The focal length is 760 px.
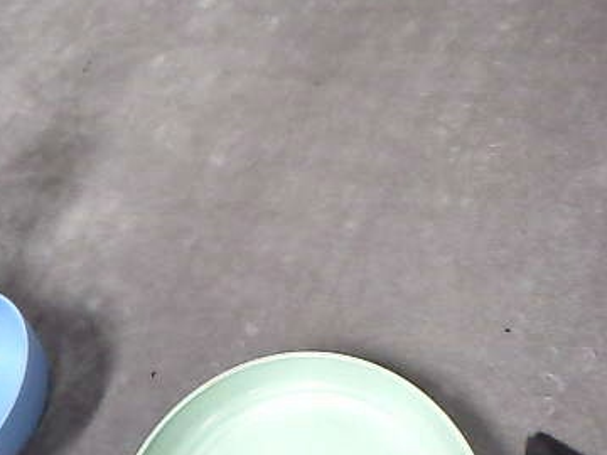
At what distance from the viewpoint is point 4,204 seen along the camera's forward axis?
1.972ft

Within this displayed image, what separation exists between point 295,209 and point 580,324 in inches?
7.41

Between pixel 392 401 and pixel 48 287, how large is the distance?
0.904 ft

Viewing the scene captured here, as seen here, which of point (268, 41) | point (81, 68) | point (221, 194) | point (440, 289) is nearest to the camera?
point (440, 289)

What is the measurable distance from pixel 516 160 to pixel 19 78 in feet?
1.51

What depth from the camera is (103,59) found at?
0.67 metres

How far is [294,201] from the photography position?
50.4cm

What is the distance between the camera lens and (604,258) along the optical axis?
1.354 feet

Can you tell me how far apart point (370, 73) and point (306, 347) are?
21.3cm

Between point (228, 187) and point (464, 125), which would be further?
point (228, 187)

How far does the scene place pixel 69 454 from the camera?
0.45m

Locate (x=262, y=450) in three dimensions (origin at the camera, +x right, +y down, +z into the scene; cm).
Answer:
(-2.2, 12.1, 40.4)

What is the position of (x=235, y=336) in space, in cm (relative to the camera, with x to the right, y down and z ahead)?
(-4.2, 6.6, 45.8)

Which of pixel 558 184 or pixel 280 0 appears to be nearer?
pixel 558 184

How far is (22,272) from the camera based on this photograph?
0.55 meters

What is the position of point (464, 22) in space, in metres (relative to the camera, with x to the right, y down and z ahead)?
(0.110, -0.140, 0.545)

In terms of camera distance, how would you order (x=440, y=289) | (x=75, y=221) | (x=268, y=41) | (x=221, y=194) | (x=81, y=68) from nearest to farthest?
(x=440, y=289) → (x=221, y=194) → (x=75, y=221) → (x=268, y=41) → (x=81, y=68)

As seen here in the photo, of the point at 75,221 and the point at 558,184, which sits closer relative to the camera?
the point at 558,184

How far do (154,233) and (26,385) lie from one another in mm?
146

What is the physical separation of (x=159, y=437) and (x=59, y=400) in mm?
104

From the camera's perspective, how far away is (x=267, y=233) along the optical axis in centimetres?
49.7

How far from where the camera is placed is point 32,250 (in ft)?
1.84

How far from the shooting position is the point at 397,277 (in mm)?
447
